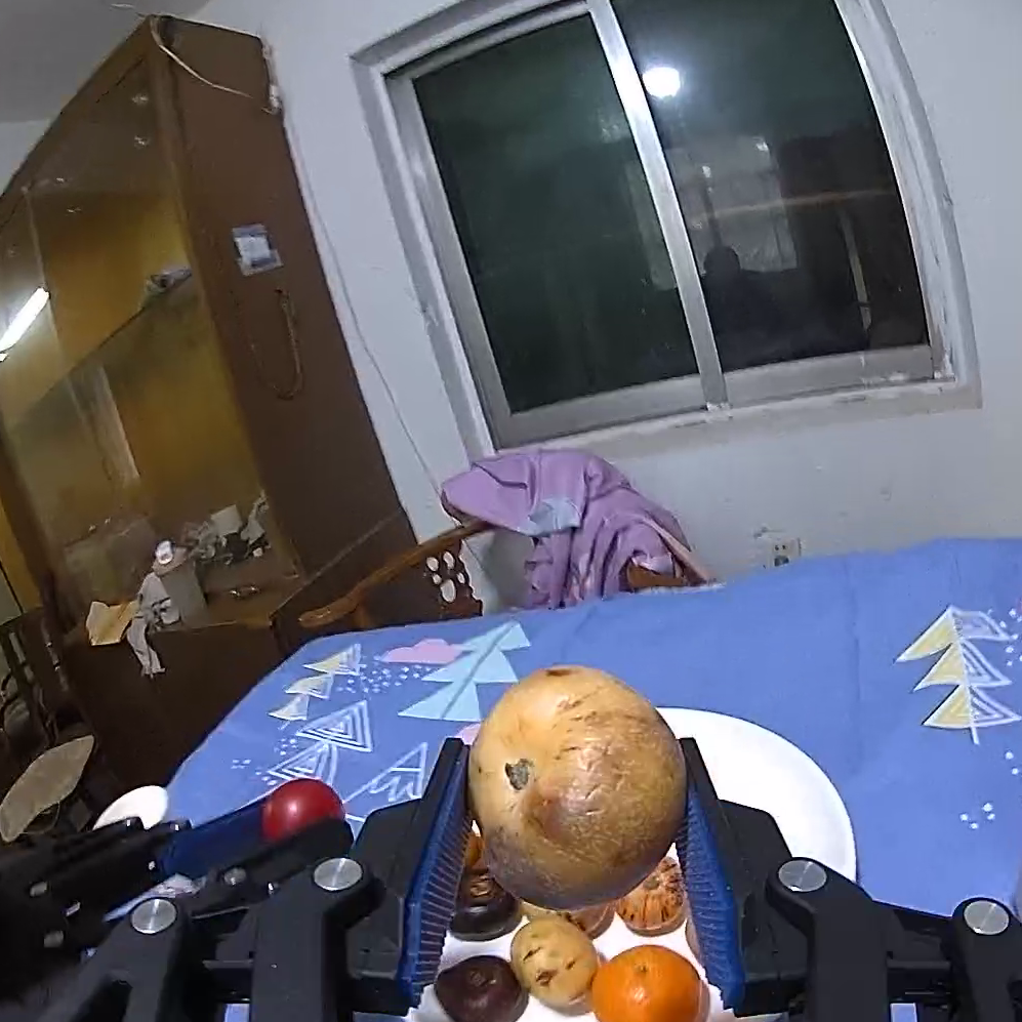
Operator: Sweeping upward from the bottom border of the picture, would the tan speckled round fruit at [577, 769] be reached before the orange at [646, 991]?
(a) yes
(b) no
Robot: b
Operator: Is it false that the orange at [646, 991] is closer to the camera than the tan speckled round fruit at [577, 769]?
(a) yes
(b) no
Robot: a
